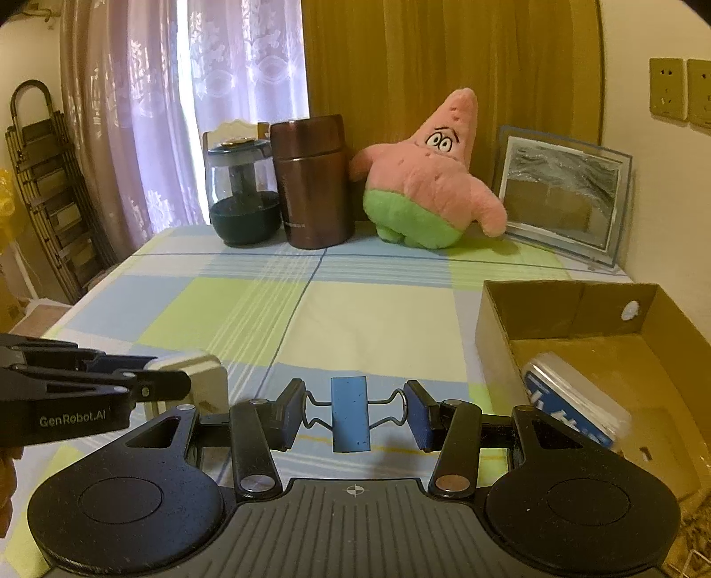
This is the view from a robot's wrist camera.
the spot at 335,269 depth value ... 426 mm.
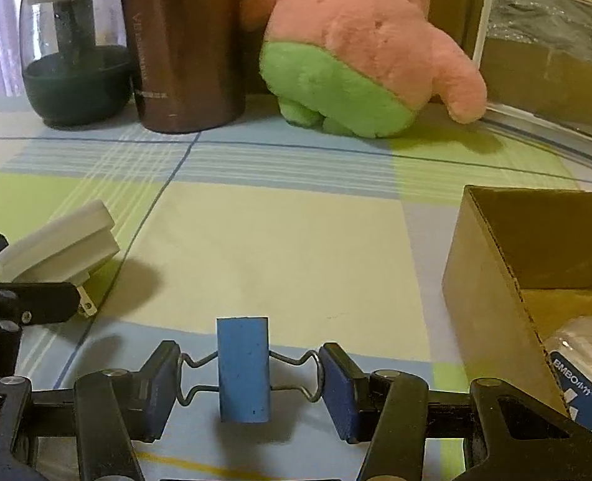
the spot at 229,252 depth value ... 273 mm.
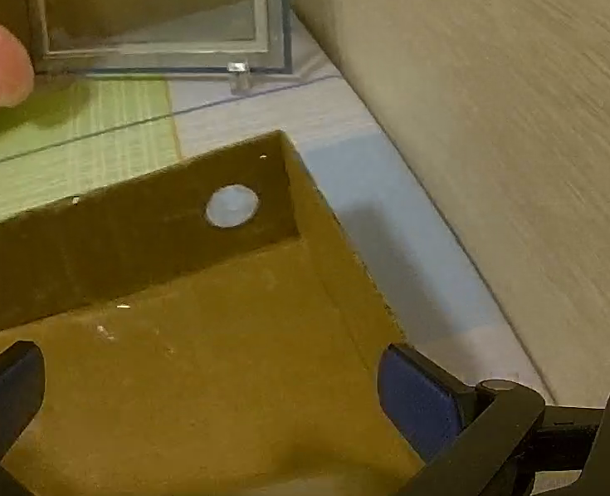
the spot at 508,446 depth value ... 79 mm.
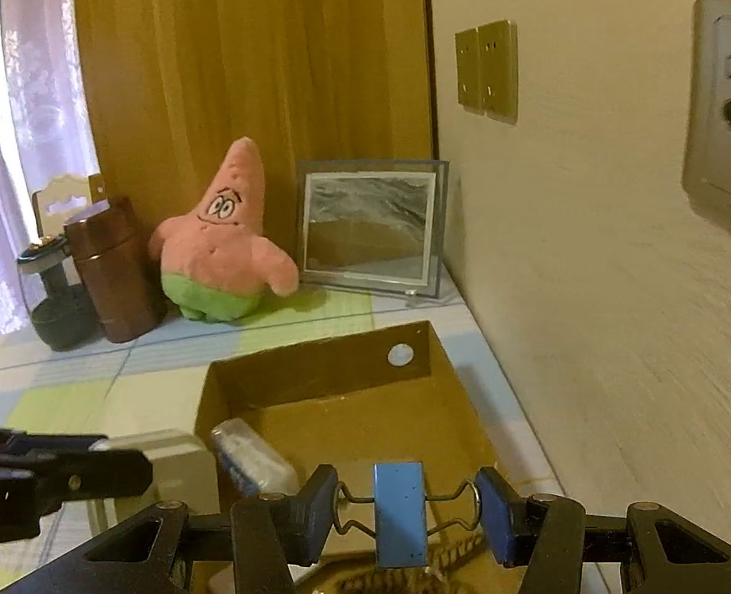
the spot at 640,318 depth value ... 212 mm.
